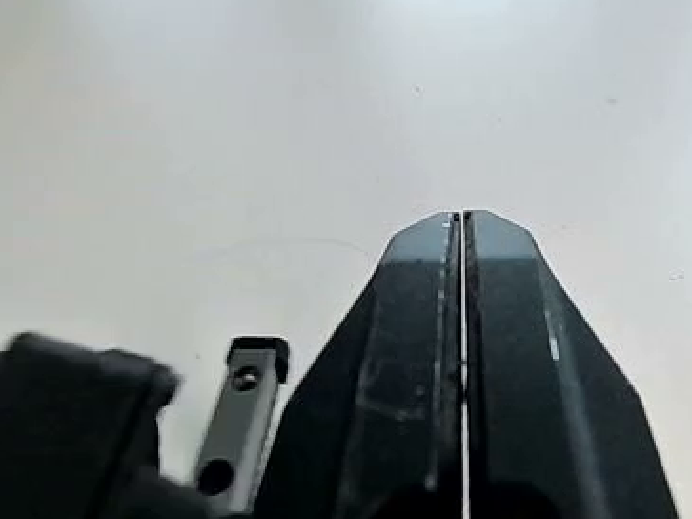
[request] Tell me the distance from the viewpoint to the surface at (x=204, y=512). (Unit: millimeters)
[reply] The surface at (x=204, y=512) sits about 76 mm away.
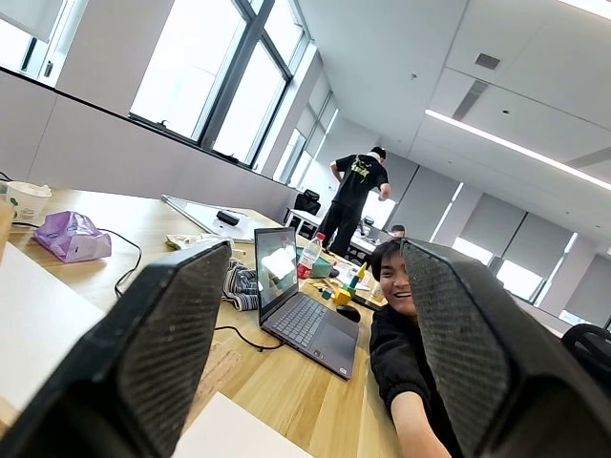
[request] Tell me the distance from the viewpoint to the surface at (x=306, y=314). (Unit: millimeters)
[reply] The surface at (x=306, y=314) sits about 893 mm away.
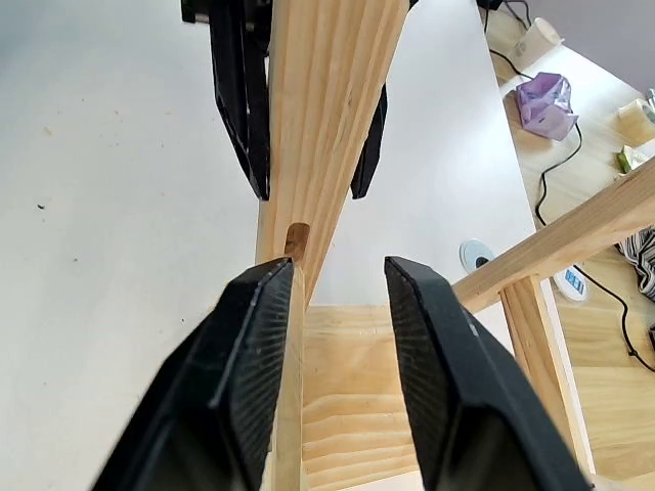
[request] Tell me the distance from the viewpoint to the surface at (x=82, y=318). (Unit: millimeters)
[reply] The surface at (x=82, y=318) sits about 237 mm away.
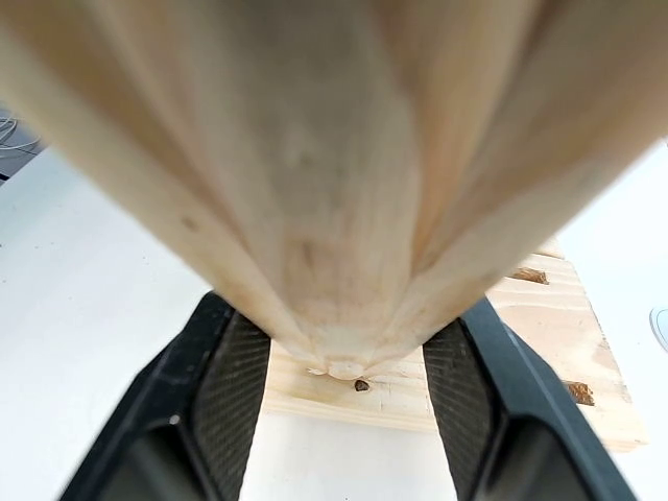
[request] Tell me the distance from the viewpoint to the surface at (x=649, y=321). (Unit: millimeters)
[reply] The surface at (x=649, y=321) sits about 266 mm away.
